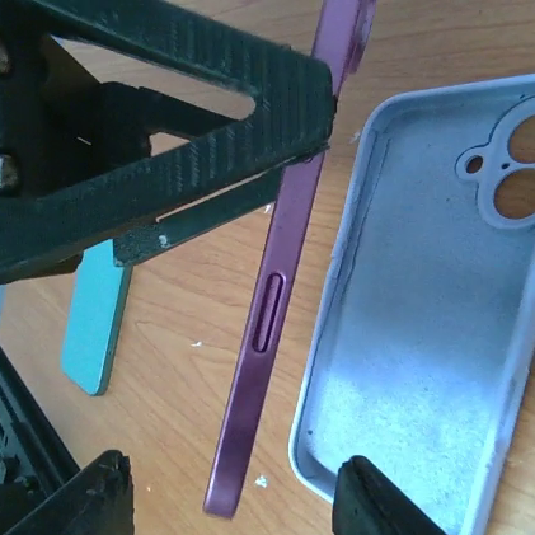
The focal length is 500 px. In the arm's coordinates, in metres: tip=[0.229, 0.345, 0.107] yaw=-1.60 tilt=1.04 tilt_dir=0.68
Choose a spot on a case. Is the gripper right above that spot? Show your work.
Case: pixel (440, 280)
Spot straight below the gripper: (468, 449)
Gap right in the image ≈ -0.003 m
Gap up in the image ≈ 0.057 m
Image right, in the arm's axes = (cos(yaw), sin(yaw)) = (cos(-1.60), sin(-1.60)) = (-0.029, -1.000)
Image up, in the arm's axes = (-sin(yaw), cos(yaw)) = (1.000, -0.029)
Move = gap right × image right + gap up × image up = -0.003 × (-0.029, -1.000) + 0.057 × (1.000, -0.029) = (0.057, 0.001) m
Goal = tip + move = (0.229, 0.345) + (0.057, 0.001) = (0.286, 0.346) m
Length of the move = √(0.057² + 0.001²) = 0.057 m
Lined up (within 0.02 m)? 0.057 ≥ 0.02, so no
